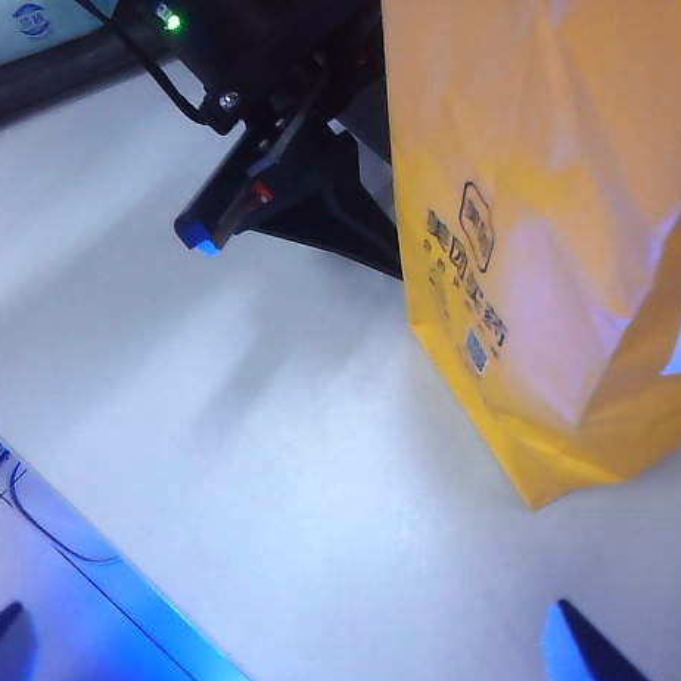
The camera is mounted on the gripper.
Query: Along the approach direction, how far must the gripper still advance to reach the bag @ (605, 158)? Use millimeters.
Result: 48 millimeters
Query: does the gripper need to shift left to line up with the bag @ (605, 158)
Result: no
